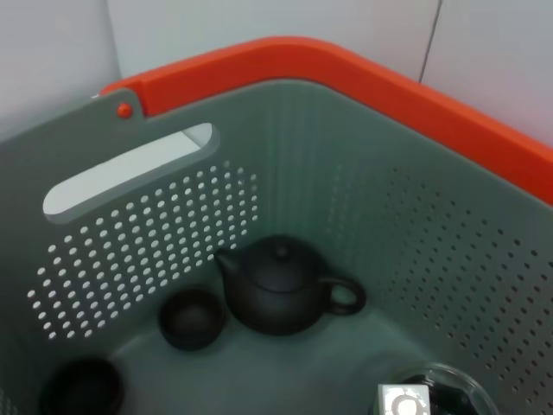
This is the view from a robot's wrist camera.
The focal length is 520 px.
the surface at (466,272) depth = 0.320 m.
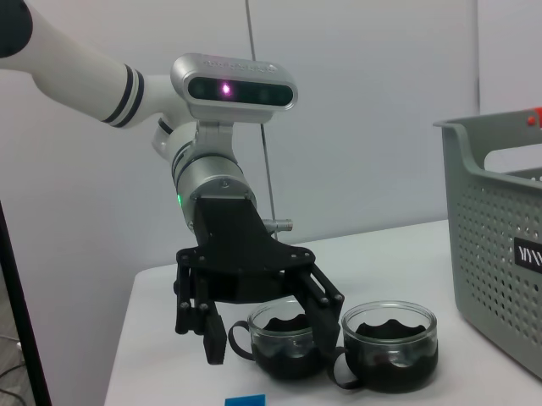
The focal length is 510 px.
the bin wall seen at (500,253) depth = 0.416 m.
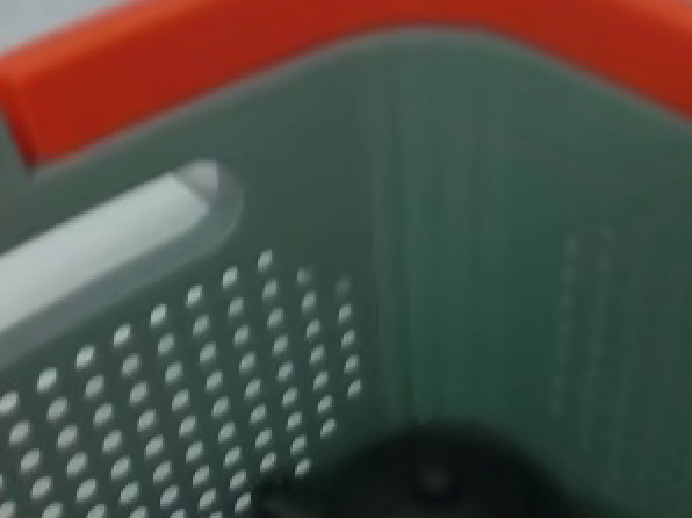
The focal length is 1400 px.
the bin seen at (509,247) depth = 0.363 m.
